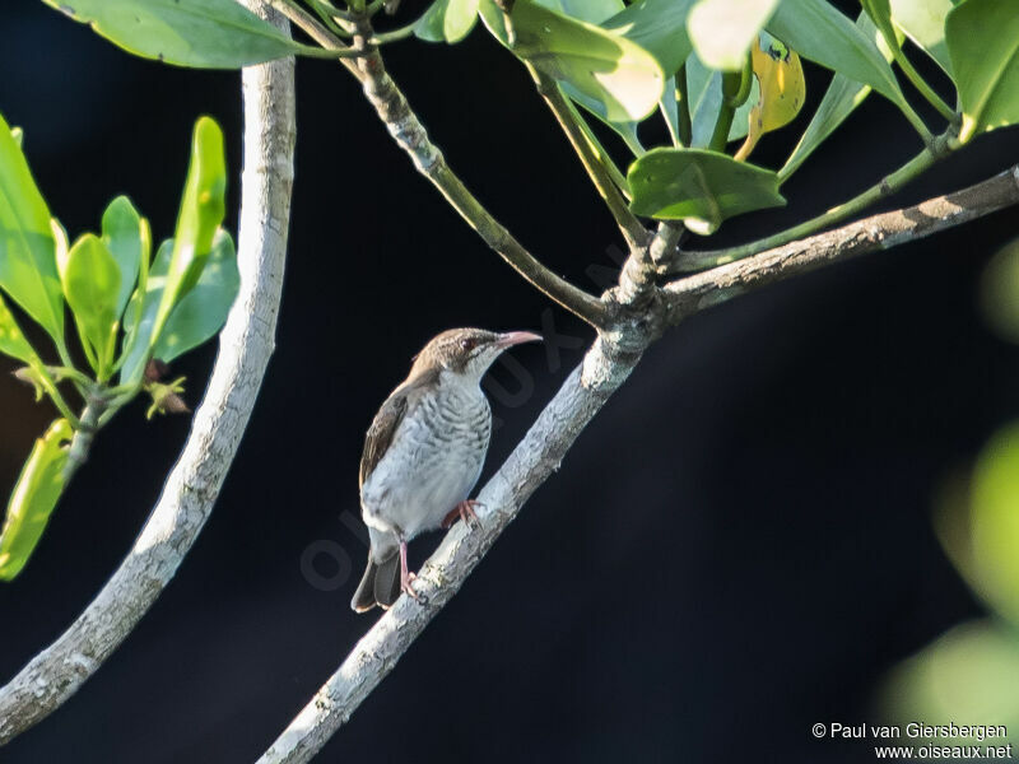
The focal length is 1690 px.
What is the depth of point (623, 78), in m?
0.578
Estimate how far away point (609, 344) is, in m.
0.754
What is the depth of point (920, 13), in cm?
65.3
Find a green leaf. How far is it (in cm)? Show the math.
Position in the image: (195, 217)
Edge pixels: (157, 339), (218, 125)
Size in pixels = √((218 - 157)² + (339 - 125)²) = 223 px
Real size ≈ 8.3 cm
Depth = focal length · real size / size in pixels = 1690 · 8.3 / 223 = 62.9 cm
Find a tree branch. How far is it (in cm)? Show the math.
Position in the image: (590, 159)
Edge pixels: (529, 64), (642, 247)
Size in pixels = √((642 - 529)² + (247 - 64)²) = 215 px
Real size ≈ 8.5 cm
Depth = focal length · real size / size in pixels = 1690 · 8.5 / 215 = 66.8 cm
